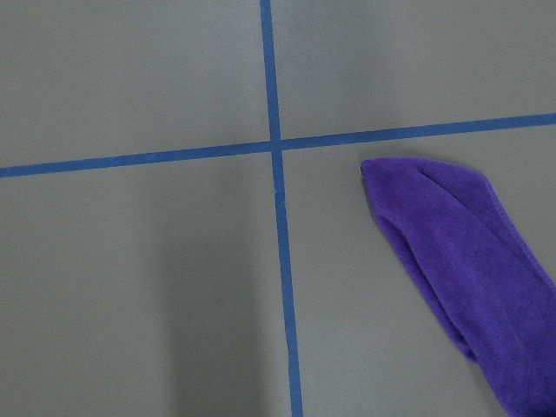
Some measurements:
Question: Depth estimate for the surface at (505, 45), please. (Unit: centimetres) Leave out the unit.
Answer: 36.3

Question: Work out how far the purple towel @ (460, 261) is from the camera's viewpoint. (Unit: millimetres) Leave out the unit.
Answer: 350

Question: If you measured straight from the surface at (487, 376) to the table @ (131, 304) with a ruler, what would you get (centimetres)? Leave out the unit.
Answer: 32.2

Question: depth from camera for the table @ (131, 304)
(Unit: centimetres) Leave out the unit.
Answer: 37.9

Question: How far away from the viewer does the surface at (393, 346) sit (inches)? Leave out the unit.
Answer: 14.2

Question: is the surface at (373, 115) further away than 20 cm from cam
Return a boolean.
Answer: True

